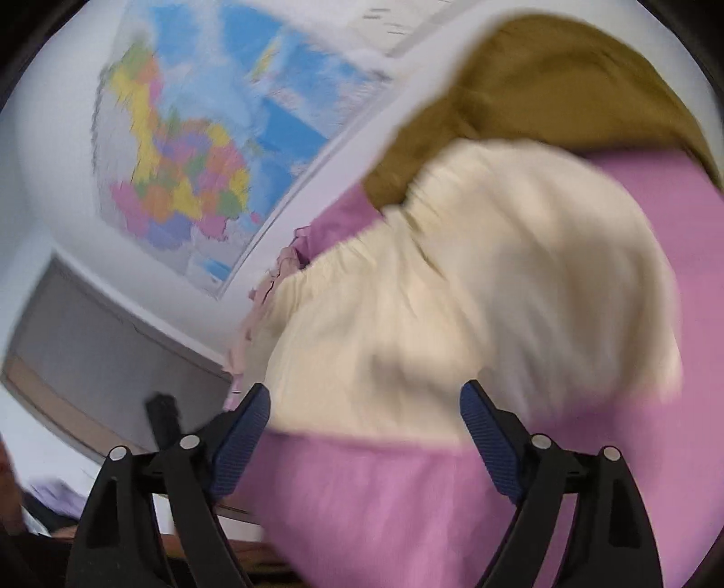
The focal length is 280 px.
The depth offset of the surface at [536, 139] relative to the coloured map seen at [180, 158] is -28.1 centimetres.
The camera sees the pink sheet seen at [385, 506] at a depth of 15.6 centimetres.
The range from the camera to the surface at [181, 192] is 52.4 centimetres.
